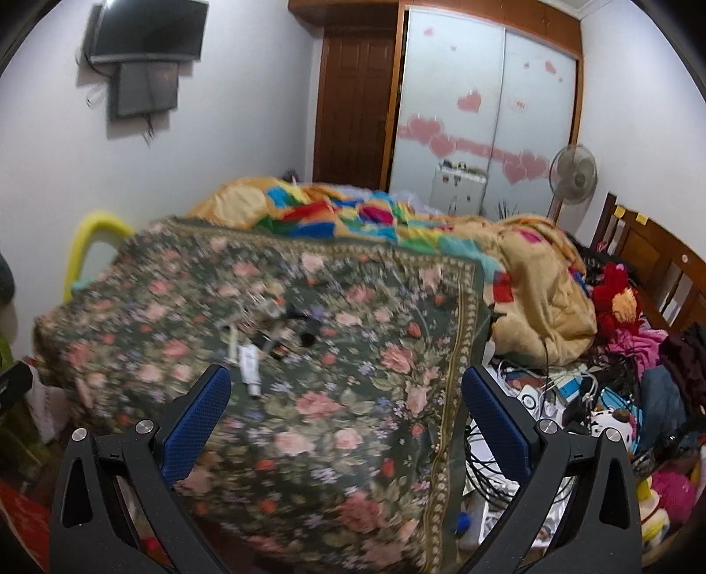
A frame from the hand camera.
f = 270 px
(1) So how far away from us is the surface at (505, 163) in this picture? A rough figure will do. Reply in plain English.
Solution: Along the camera's viewing axis, the surface at (505, 163) is 170 centimeters out.
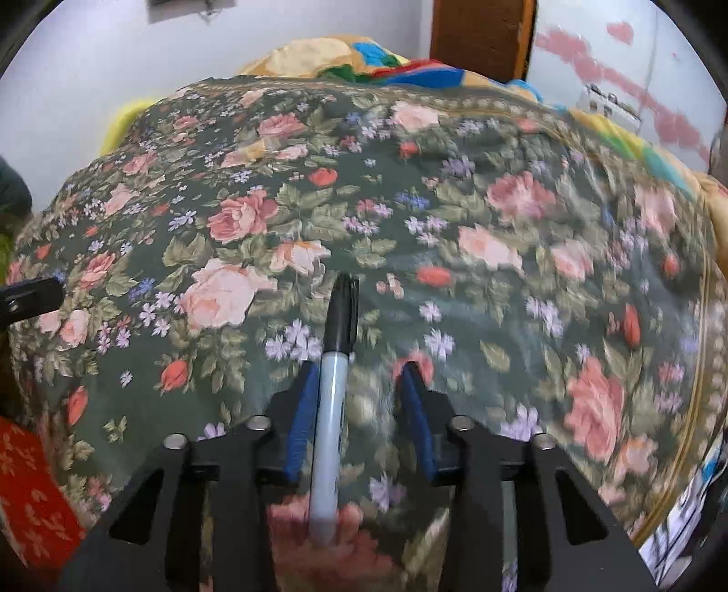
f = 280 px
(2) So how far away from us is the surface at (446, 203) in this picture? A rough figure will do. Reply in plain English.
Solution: Along the camera's viewing axis, the surface at (446, 203) is 20 centimeters out.
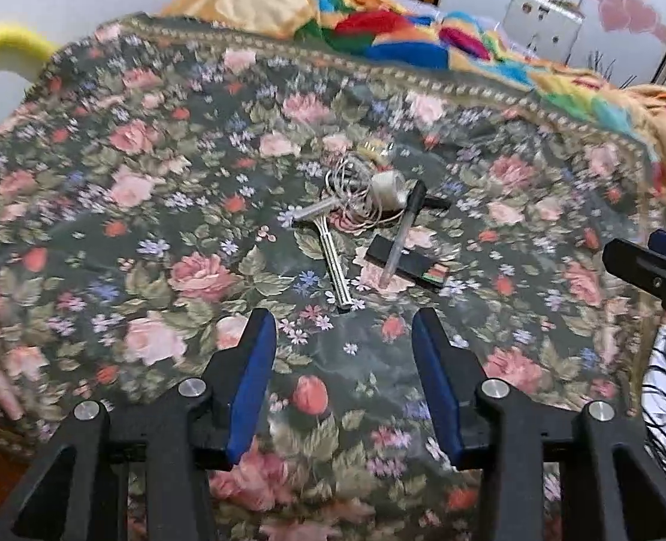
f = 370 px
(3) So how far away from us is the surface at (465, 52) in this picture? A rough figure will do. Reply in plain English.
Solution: Along the camera's viewing axis, the surface at (465, 52) is 70 centimeters out.
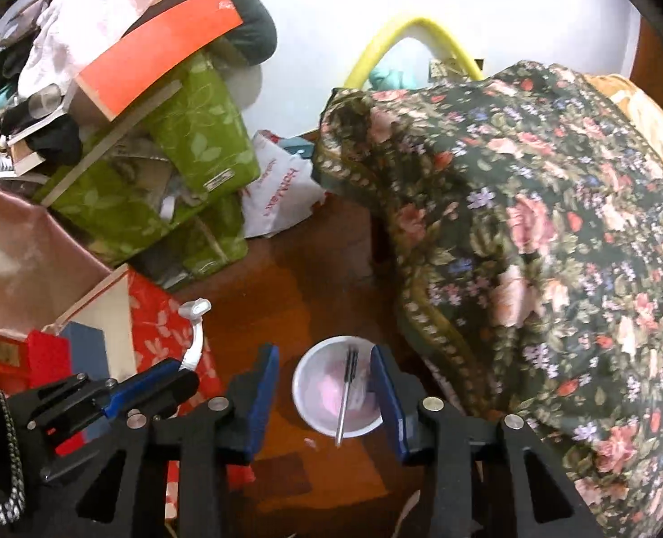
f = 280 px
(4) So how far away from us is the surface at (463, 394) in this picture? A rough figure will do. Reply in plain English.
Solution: Along the camera's viewing axis, the surface at (463, 394) is 29 centimeters out.
